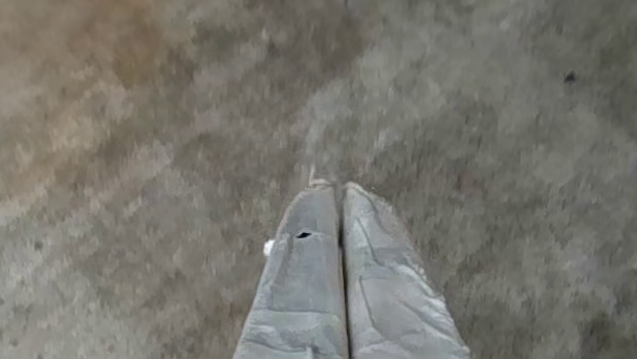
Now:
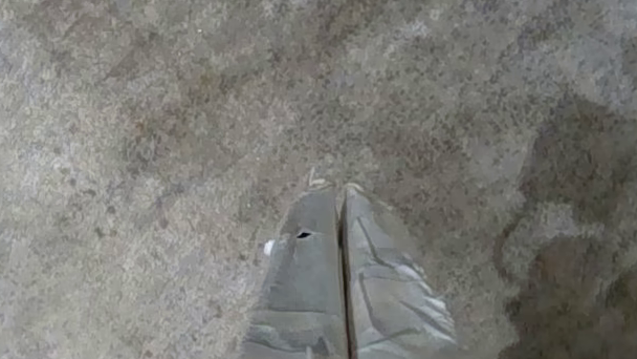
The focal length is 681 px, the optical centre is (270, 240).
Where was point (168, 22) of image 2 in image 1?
[190, 266]
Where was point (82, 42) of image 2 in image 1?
[123, 281]
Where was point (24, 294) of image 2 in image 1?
out of view
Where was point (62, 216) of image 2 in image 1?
out of view
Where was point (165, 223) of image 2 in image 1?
out of view
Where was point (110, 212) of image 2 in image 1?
out of view
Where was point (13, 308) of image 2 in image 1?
out of view
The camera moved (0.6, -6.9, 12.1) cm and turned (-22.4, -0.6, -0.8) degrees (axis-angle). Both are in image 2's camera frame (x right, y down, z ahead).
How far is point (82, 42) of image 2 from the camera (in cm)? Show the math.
In image 1: (123, 281)
Lens distortion: small
With the camera's turn undone = (123, 281) rotated by (22.4, 0.6, 0.8) degrees = (124, 4)
Shift in x = 124 - 82 = 42 px
Pixels from centre = 124 - 270 = -146 px
Depth = (focal length * move right - pixels from centre * move ahead) / shift = (681 * 0.6 - (-146) * 12.1) / 42 = (408.6 - (-1766.6)) / 42 = 2175.2 / 42 = 51.8 cm
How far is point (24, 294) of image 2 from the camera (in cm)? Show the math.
In image 1: out of view, so can't triangulate
Depth by eye: about 54.9 cm
